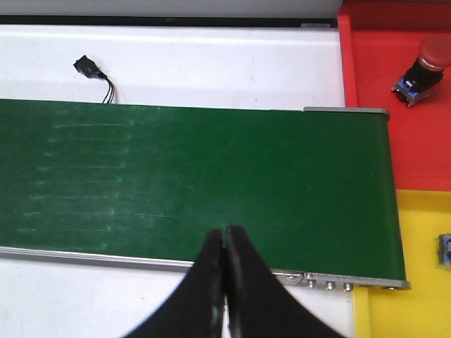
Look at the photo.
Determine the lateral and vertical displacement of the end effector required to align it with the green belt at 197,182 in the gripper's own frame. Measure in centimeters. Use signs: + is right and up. -2.5, -5.5
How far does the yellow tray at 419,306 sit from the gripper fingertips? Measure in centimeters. 27.5
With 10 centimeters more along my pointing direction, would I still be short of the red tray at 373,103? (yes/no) Yes
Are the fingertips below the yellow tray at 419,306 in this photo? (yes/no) No
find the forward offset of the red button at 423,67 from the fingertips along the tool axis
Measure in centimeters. 26.1
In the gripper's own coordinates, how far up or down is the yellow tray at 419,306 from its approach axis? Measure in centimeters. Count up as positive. -15.9
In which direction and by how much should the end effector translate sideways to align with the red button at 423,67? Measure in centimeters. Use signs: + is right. +20.0
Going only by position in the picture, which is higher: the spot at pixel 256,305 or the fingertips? The fingertips
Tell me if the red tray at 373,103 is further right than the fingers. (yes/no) Yes
